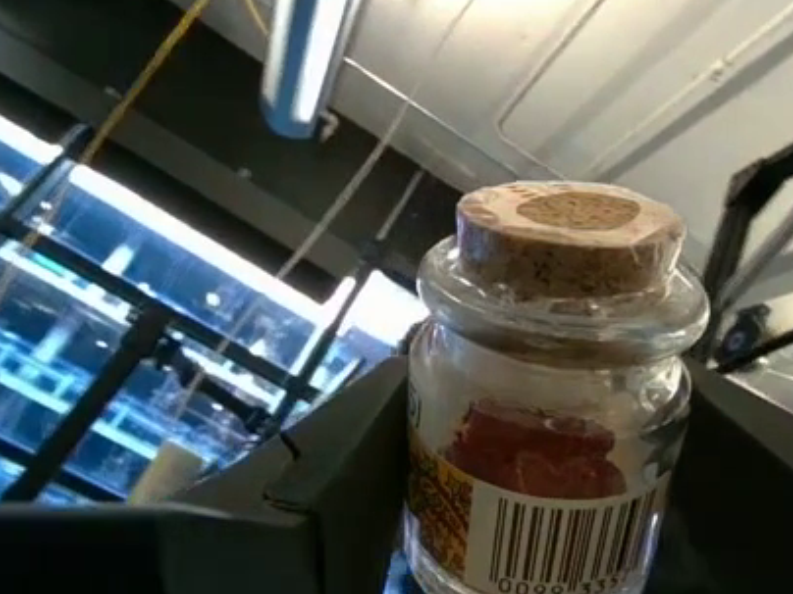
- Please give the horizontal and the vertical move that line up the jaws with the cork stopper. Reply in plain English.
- Approximately 0.0 centimeters right and 3.3 centimeters up.
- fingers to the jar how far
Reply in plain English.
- Estimated at 3.2 centimeters.
